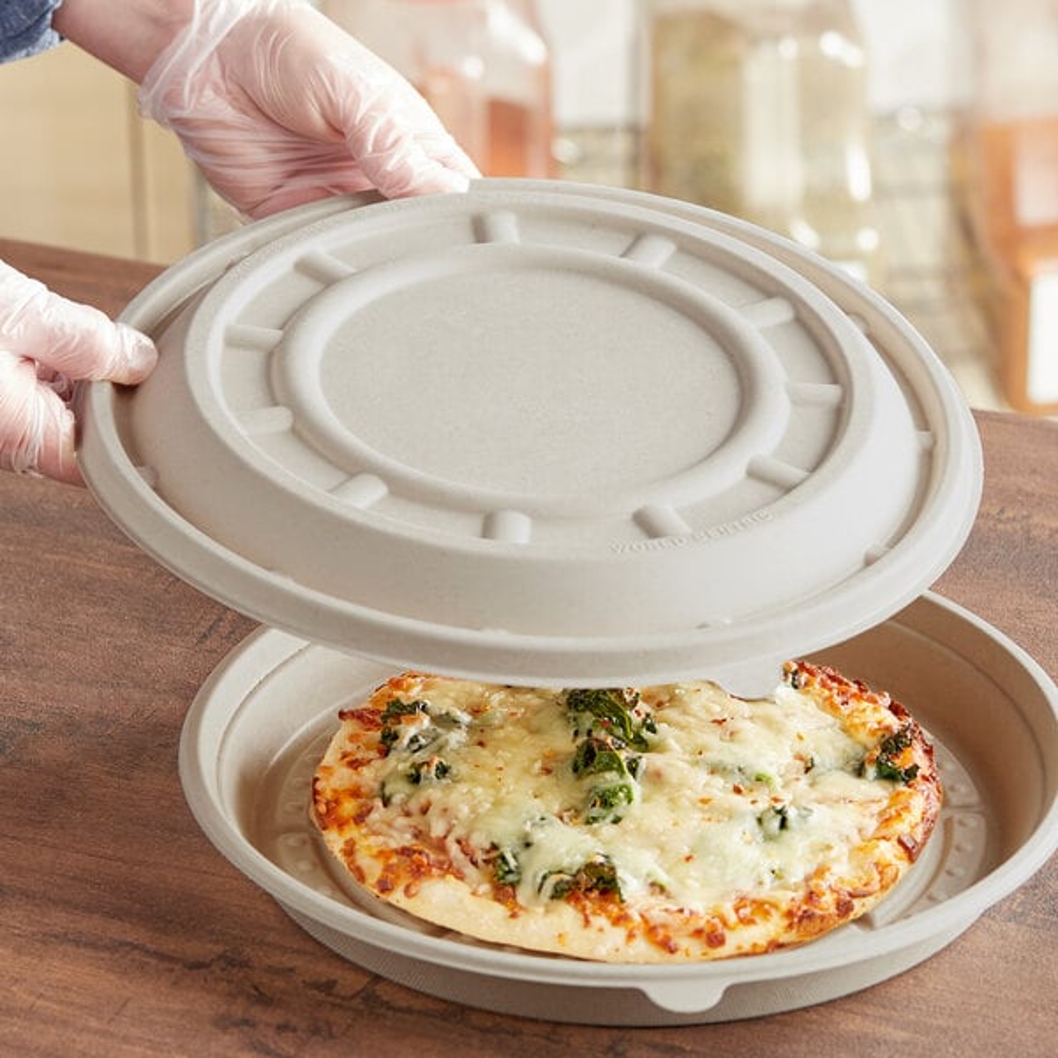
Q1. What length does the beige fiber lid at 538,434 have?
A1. Approx. 27.0 cm

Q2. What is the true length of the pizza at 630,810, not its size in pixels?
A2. Approx. 19.8 cm

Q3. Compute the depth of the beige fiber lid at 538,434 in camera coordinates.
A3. Approx. 87.7 cm

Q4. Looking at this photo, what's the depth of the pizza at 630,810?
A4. Approx. 91.6 cm

